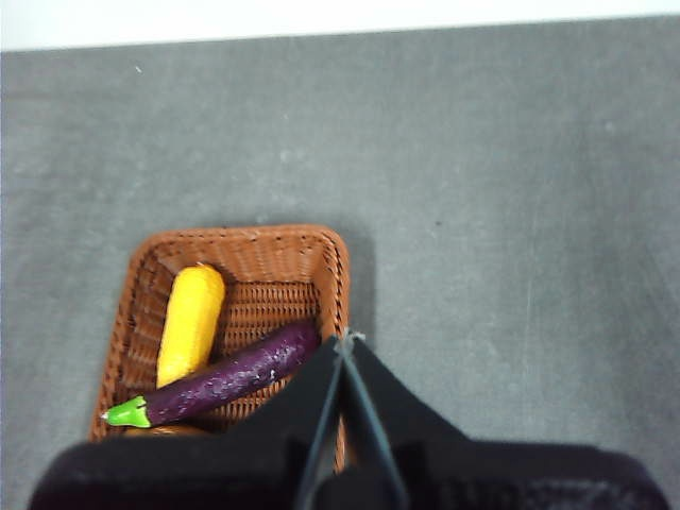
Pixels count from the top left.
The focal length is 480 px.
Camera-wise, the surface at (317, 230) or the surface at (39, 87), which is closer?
surface at (317, 230)

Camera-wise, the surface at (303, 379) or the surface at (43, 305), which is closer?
surface at (303, 379)

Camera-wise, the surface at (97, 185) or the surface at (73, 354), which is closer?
surface at (73, 354)

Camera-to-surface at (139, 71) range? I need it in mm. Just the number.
608

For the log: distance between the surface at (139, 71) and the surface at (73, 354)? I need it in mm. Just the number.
360

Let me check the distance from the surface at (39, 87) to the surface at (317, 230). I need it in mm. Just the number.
452

